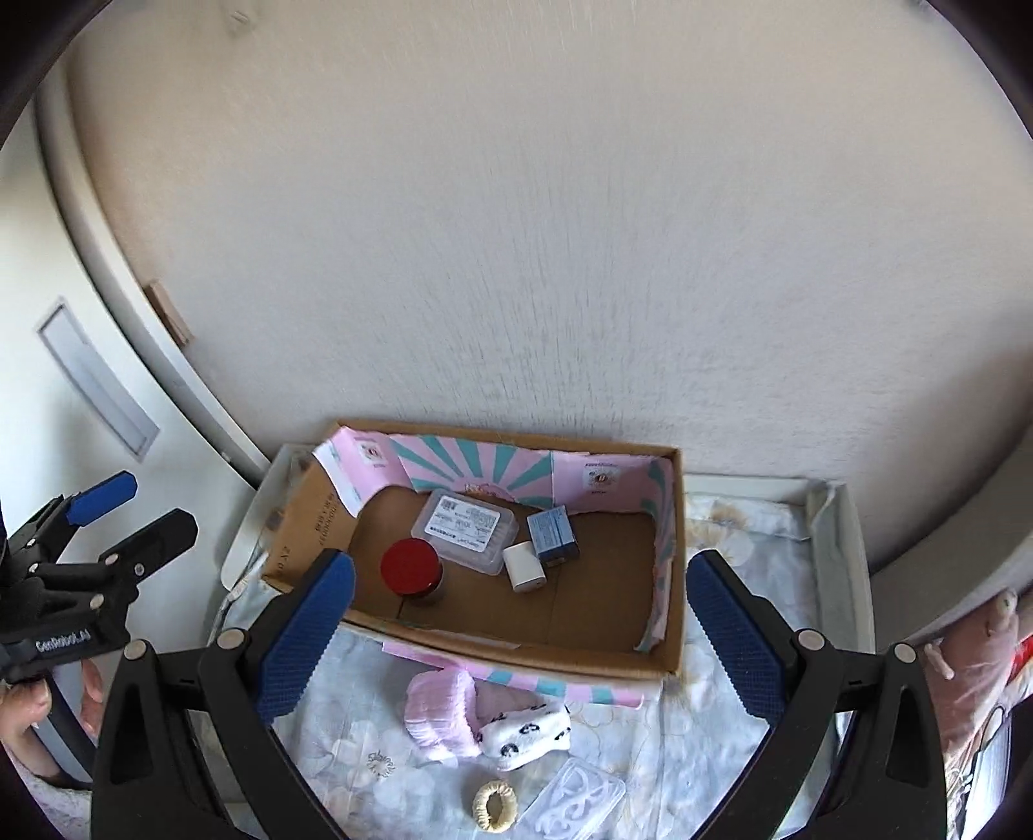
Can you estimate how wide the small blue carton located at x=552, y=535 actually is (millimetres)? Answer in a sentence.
The small blue carton located at x=552, y=535 is roughly 36 millimetres across.

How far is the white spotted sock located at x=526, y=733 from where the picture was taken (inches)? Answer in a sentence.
The white spotted sock located at x=526, y=733 lies at roughly 9.2 inches from the camera.

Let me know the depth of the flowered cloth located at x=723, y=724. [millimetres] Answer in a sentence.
The distance from the camera to the flowered cloth located at x=723, y=724 is 231 millimetres.

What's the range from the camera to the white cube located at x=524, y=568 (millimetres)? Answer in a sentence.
The distance from the camera to the white cube located at x=524, y=568 is 327 millimetres.

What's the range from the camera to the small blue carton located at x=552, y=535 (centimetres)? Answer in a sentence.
Measured from the camera, the small blue carton located at x=552, y=535 is 32.8 centimetres away.

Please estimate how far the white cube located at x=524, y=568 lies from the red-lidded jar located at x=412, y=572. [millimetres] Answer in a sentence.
The distance from the white cube located at x=524, y=568 to the red-lidded jar located at x=412, y=572 is 95 millimetres.

